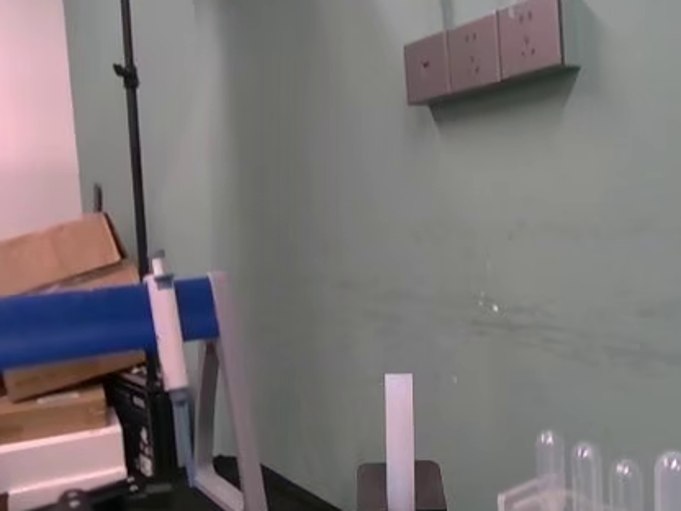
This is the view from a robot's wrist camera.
Q1. Find the depth of pixel (645,208). Report lengths in cm. Roughly is fine.
A1. 68

Q2. What's the range from the camera to pixel (604,94)? Report lengths in cm. Roughly is fine.
A2. 71

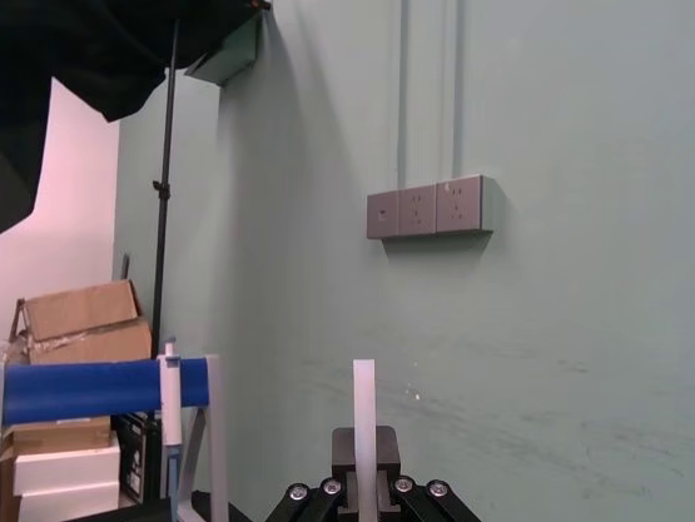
Q3. Find the depth of pixel (286,185). Report lengths in cm. Roughly is fine.
A3. 125

Q4. What's the range from the camera to pixel (120,4)? Report lengths in cm. Roughly is fine.
A4. 106

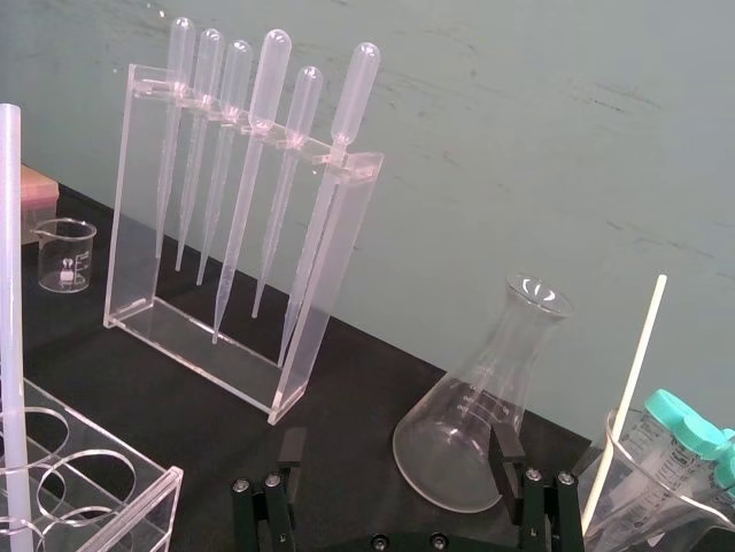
Q5. Find the depth of the conical flask at pixel (453,446). Report lengths in cm. Roughly is fine.
A5. 28

Q6. What's the range from the camera to pixel (261,345)? Report lengths in cm. Roughly is fine.
A6. 38

